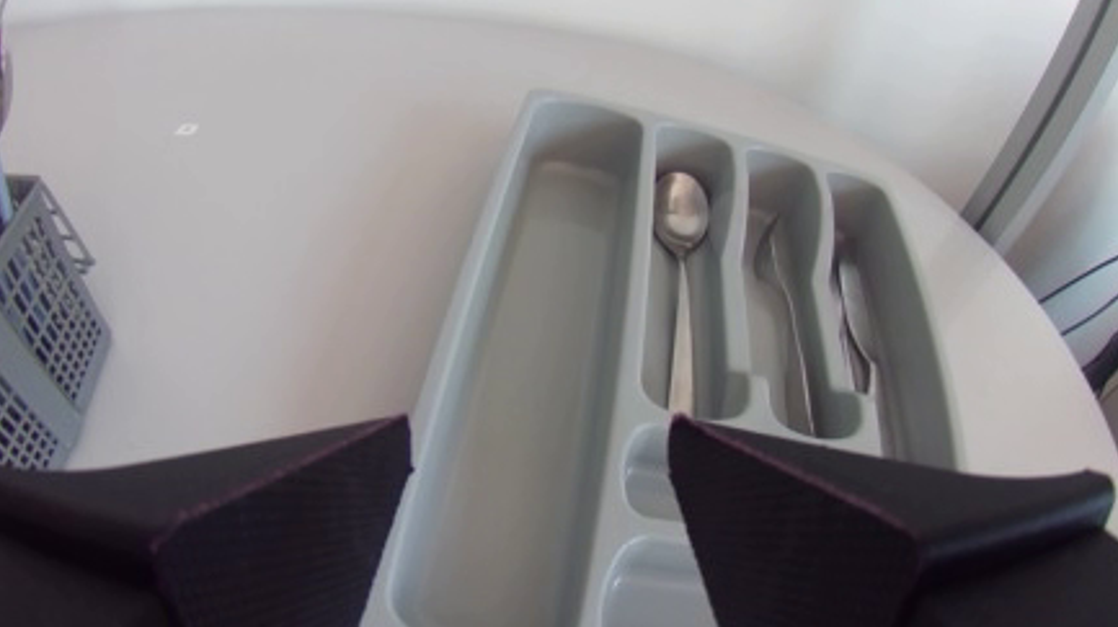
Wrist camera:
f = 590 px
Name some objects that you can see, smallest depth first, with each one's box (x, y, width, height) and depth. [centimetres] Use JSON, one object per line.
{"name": "metal spoon", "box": [754, 219, 62, 214], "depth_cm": 38.3}
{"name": "metal spoon", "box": [653, 173, 57, 242], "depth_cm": 39.3}

